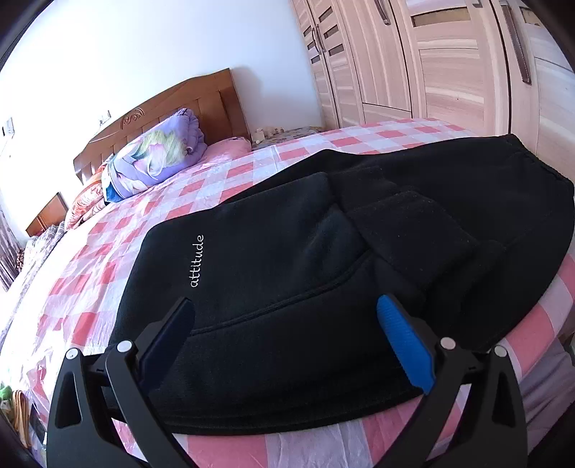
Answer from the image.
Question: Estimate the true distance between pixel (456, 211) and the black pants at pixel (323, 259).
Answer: 15.3 centimeters

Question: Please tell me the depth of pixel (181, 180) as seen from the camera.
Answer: 52.9 centimeters

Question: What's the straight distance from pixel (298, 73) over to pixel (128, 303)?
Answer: 190.5 centimeters

